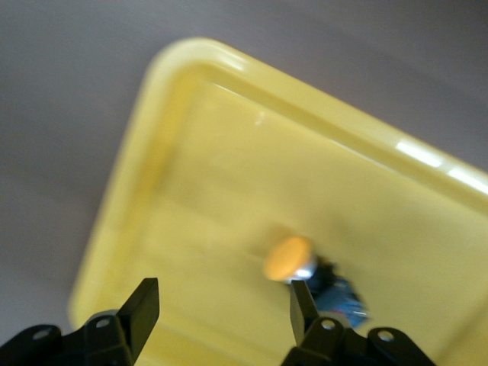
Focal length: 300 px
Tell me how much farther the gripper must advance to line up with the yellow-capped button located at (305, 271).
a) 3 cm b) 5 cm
b)
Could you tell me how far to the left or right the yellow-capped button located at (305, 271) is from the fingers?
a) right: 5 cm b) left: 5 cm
a)
